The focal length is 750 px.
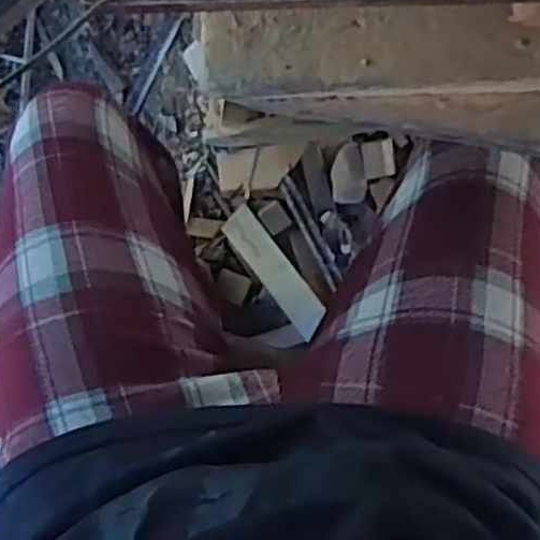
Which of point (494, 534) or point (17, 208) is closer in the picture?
point (494, 534)

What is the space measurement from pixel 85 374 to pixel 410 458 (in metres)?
0.222

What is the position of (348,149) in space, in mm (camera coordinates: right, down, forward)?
(109, -171, 1093)

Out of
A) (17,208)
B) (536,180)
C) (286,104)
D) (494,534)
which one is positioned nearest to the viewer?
(494,534)

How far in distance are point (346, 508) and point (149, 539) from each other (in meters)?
0.118

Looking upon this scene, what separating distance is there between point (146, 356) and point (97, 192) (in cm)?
14.7

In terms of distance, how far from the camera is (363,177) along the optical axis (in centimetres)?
110.1

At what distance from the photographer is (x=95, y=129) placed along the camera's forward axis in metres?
0.617

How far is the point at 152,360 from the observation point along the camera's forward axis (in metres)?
0.550

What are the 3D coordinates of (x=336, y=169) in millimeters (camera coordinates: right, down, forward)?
(93, -144, 1098)

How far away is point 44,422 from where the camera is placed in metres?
0.497

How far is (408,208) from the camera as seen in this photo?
642mm

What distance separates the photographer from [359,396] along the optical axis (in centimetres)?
51.6

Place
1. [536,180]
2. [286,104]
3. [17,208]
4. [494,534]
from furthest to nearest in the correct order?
[536,180] → [17,208] → [286,104] → [494,534]

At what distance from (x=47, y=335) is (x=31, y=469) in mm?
93

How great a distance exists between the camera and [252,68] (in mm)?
486

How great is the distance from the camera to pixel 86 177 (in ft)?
1.965

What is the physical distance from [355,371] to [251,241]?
579mm

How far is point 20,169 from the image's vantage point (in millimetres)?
587

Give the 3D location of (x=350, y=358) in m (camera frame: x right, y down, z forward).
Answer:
(0.056, 0.064, 0.543)

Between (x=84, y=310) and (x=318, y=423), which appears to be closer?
(x=318, y=423)

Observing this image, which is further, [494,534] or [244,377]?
[244,377]

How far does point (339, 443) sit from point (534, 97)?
26.1cm
